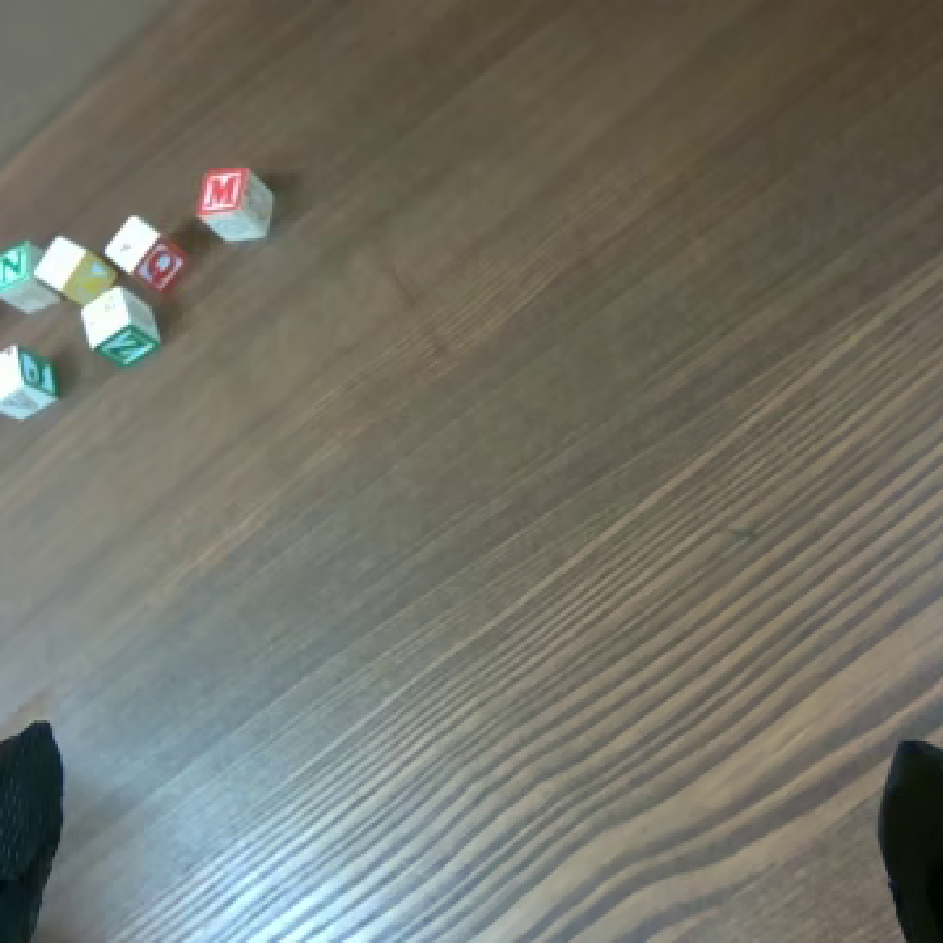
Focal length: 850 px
> is the numbered block near column 237, row 200 thinner than 8 cm across
a: No b: Yes
b
> How far away from the viewer does the numbered block near column 237, row 200 sit?
a: 49.5 cm b: 25.1 cm c: 97.6 cm d: 12.7 cm
a
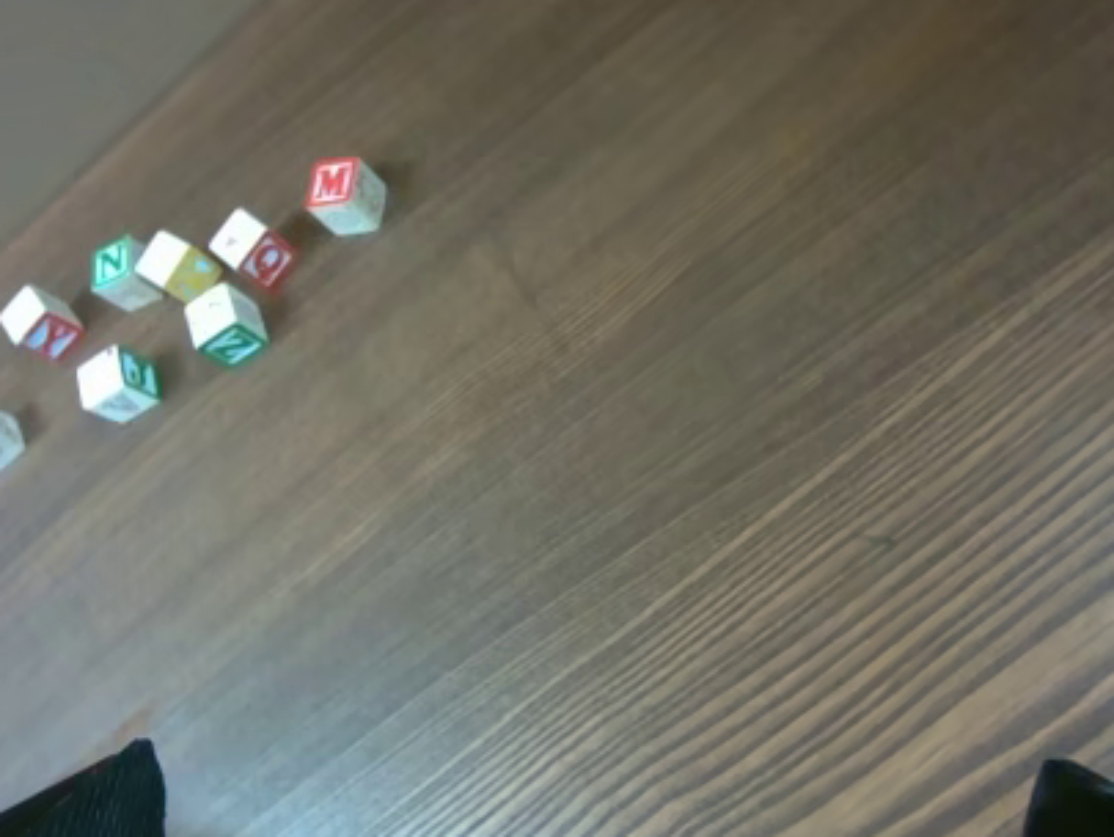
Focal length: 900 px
> How far away from the viewer does the numbered block near column 347, row 191 sit?
a: 27.0 cm b: 49.5 cm
b
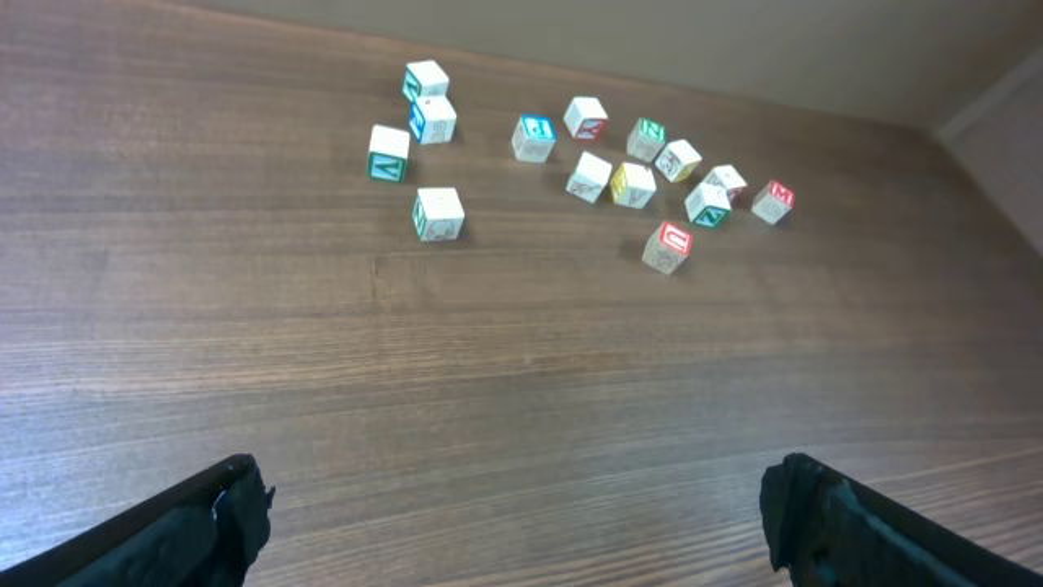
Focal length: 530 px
> How far away from the viewer does the green-lettered cube near column 388, row 139 sit?
a: 41.9 cm b: 19.3 cm
a
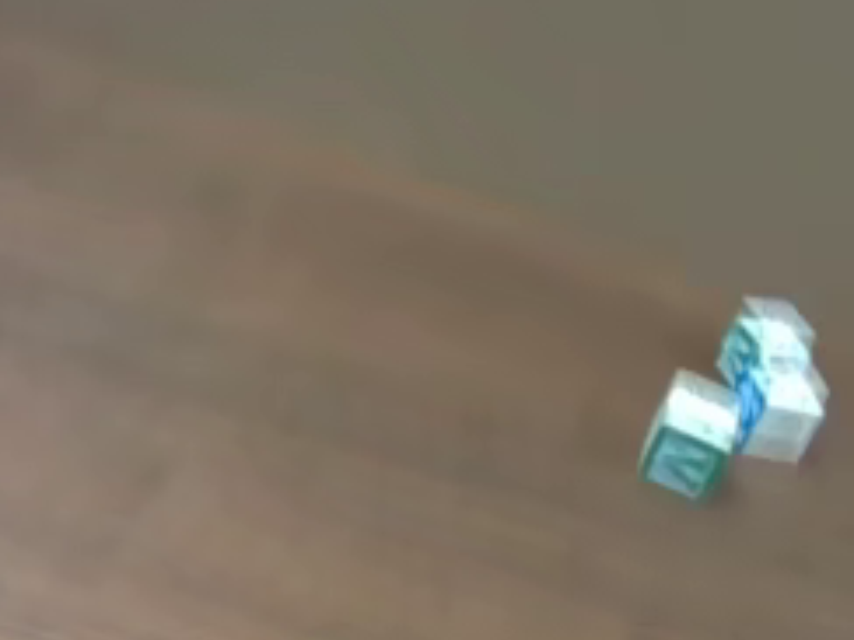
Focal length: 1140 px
> How far away from the viewer does the green-printed cube near column 694, row 424 sit?
a: 92.3 cm b: 21.5 cm c: 44.5 cm d: 191.1 cm
c
